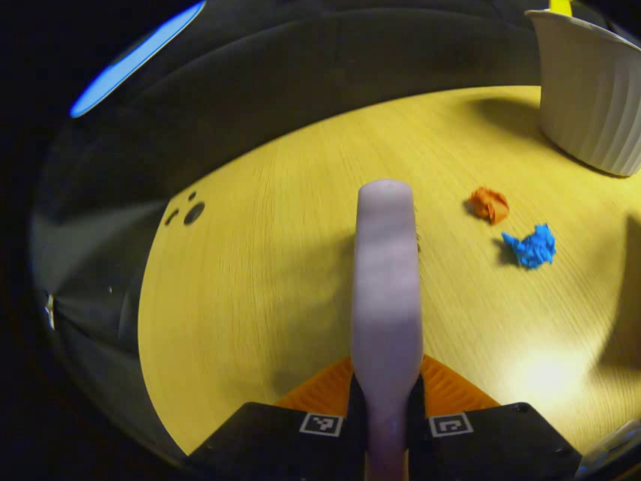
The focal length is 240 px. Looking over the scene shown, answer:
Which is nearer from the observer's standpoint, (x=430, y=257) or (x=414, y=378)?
(x=414, y=378)

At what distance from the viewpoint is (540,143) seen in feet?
0.580

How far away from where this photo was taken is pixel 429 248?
0.166m

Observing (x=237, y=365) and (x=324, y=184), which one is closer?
(x=237, y=365)

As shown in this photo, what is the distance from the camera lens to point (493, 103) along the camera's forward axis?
257 millimetres

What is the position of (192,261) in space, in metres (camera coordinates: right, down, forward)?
(-0.176, 0.029, 0.291)

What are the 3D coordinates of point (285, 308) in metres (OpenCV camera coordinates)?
(-0.031, 0.062, 0.190)

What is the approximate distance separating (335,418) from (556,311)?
0.515ft

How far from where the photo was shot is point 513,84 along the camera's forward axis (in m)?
0.274

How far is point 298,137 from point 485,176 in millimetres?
295

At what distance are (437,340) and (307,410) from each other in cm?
9.6

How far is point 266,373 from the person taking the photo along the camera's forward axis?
0.162 meters

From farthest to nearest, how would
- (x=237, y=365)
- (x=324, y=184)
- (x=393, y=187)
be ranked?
(x=324, y=184) → (x=237, y=365) → (x=393, y=187)

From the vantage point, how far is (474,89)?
30.0 cm

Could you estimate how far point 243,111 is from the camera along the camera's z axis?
0.312 metres

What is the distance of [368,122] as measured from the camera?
31.6cm

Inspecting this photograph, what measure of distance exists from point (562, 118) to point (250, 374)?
0.440 m

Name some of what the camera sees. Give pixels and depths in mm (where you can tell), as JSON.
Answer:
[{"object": "blue paper wad", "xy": [531, 247], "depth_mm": 117}, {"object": "round yellow table", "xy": [264, 272], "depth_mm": 222}, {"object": "white ribbed garbage bin", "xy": [601, 100]}, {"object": "orange paper wad", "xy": [489, 203], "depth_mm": 152}, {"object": "small pale-purple broom", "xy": [386, 287], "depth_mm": 111}]
